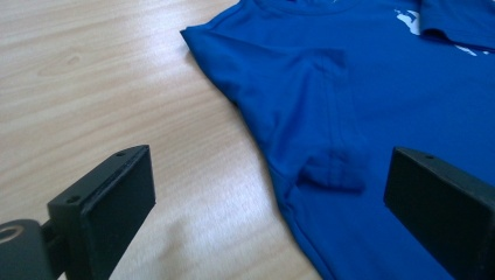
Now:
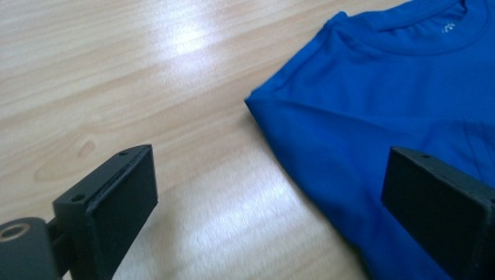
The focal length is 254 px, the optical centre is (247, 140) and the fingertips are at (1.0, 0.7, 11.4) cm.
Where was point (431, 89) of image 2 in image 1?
[310, 34]
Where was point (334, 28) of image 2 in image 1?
out of view
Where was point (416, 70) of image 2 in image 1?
[303, 24]
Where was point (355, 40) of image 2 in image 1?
[264, 3]
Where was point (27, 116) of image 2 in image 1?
[31, 41]
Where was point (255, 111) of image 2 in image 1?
[188, 38]
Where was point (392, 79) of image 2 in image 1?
[287, 28]
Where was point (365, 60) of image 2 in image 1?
[271, 16]
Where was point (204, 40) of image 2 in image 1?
[163, 2]
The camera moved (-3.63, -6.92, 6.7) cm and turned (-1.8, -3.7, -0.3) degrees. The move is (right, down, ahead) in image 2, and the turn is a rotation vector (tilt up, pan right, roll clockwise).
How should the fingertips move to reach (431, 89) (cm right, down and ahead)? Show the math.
Match in image 1: (310, 34)
Lens distortion: small
With the camera's turn undone = (310, 34) rotated by (1.8, 3.7, 0.3) degrees = (329, 23)
Parallax in x = 329 - 431 = -102 px
Pixels from centre = 329 - 247 = 82 px
Depth = (focal length × move right - pixels from centre × move ahead) / parallax = (254 × (-3.63) - 82 × 6.7) / (-102) = (-922.02 - 549.4) / (-102) = -1471.42 / (-102) = 14.4 cm
Right of the camera = (x - centre x) × depth / focal length = (431 - 247) × 14.4 / 254 = 10.4 cm
Down from the camera = (y - centre y) × depth / focal length = (89 - 140) × 14.4 / 254 = -2.9 cm
From the fingertips = (right, down, depth) - fingertips = (10.4, -2.9, 14.4) - (1.0, 0.7, 11.4) = (9.4, -3.6, 3.0) cm
Between the fingers? no
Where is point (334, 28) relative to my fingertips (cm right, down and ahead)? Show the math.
Match in image 1: out of view, so can't triangulate
Estimated depth ≈ 15.8 cm
Right of the camera = (x - centre x) × depth / focal length = (334 - 247) × 15.8 / 254 = 5.4 cm
Down from the camera = (y - centre y) × depth / focal length = (28 - 140) × 15.8 / 254 = -7.0 cm
From the fingertips = (right, down, depth) - fingertips = (5.4, -7.0, 15.8) - (1.0, 0.7, 11.4) = (4.4, -7.7, 4.4) cm
Between the fingers? no
